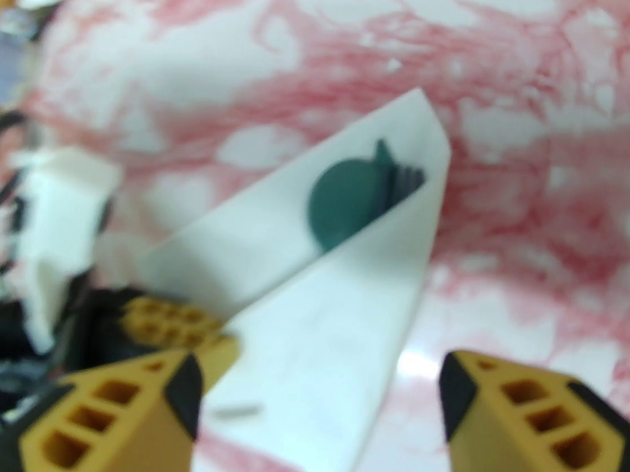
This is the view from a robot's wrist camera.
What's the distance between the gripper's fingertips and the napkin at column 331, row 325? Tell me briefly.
The distance from the fingertips to the napkin at column 331, row 325 is 8.9 centimeters.
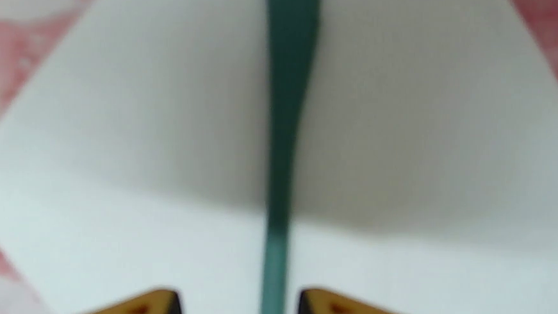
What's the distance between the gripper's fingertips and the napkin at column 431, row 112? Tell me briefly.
The distance from the fingertips to the napkin at column 431, row 112 is 7.0 centimeters.
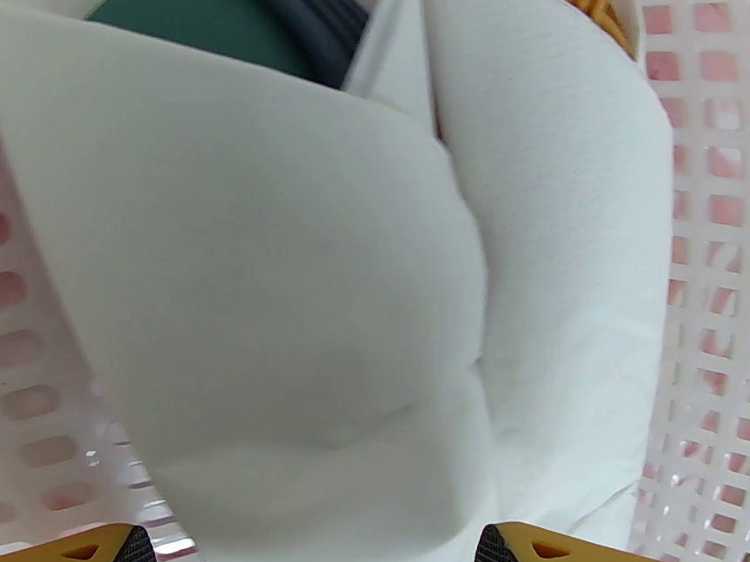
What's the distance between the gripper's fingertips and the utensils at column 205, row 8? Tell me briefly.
The distance from the fingertips to the utensils at column 205, row 8 is 8.2 centimeters.
